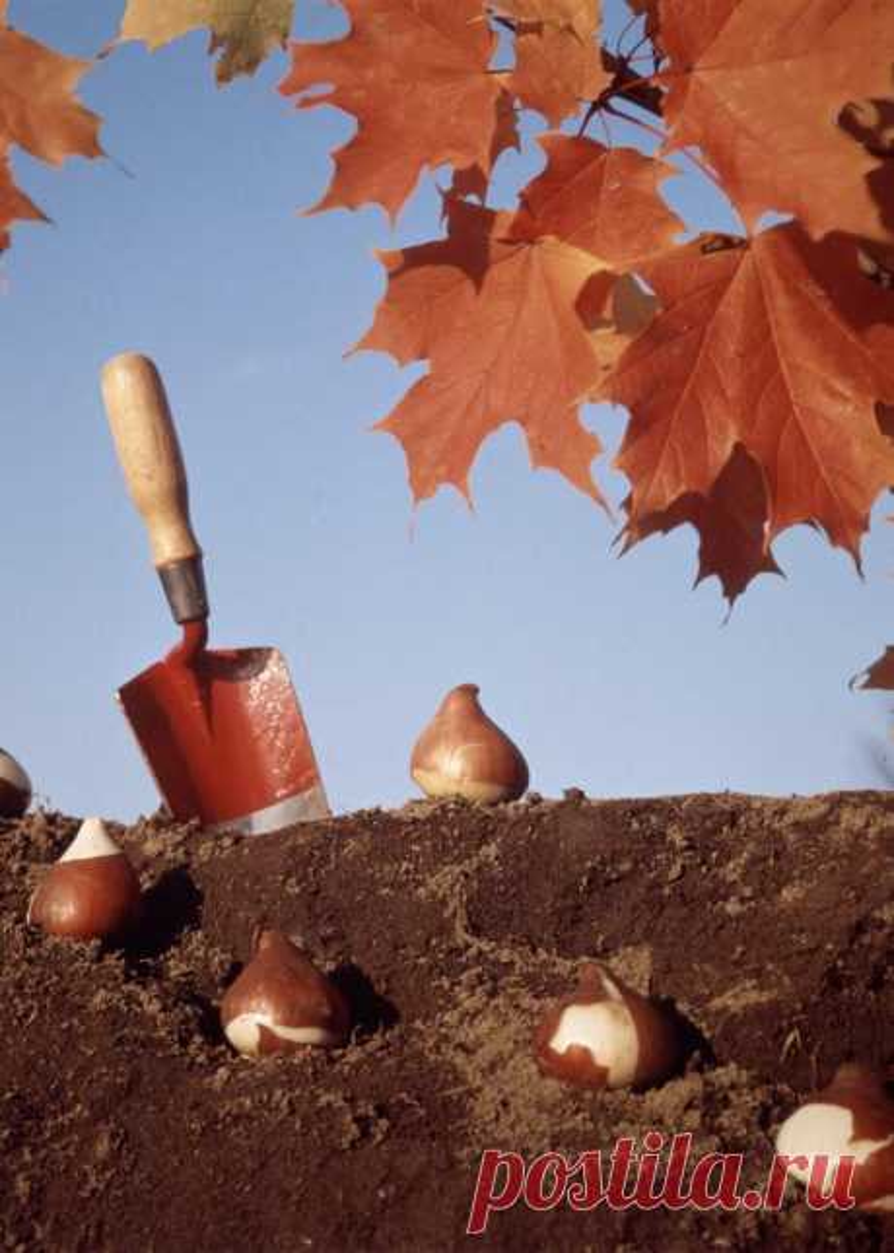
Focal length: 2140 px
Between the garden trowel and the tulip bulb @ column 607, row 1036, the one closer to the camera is the tulip bulb.
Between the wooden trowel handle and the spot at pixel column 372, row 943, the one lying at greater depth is the wooden trowel handle.
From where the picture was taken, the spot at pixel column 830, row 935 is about 72 centimeters away.
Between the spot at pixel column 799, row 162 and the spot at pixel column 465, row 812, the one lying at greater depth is the spot at pixel column 465, row 812.
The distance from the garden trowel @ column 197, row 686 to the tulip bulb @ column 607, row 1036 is 32 centimeters.
